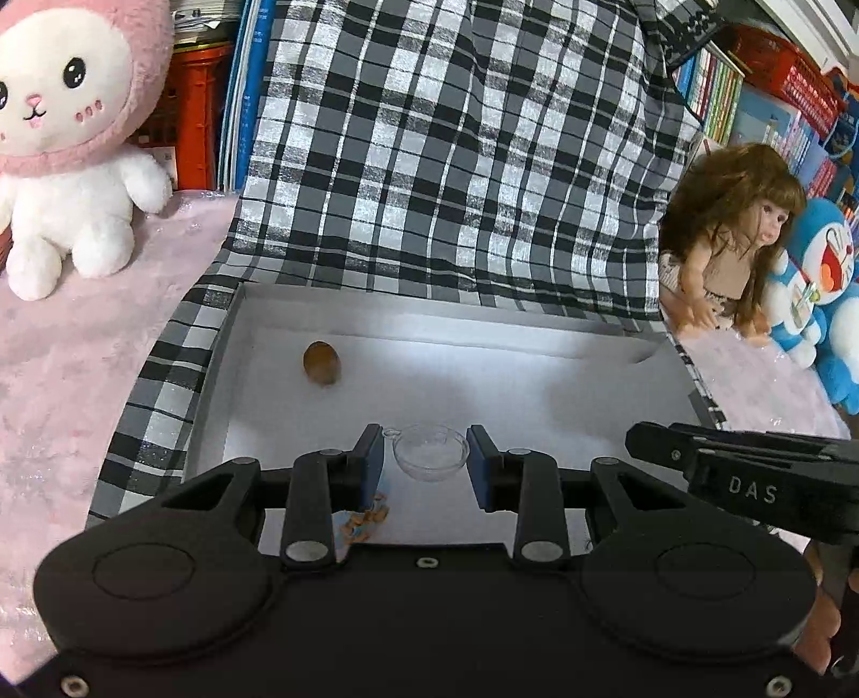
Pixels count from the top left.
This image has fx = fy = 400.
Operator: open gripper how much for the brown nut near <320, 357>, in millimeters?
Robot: 19mm.
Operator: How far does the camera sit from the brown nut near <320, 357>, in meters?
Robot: 0.202m.
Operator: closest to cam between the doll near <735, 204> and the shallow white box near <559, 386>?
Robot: The shallow white box.
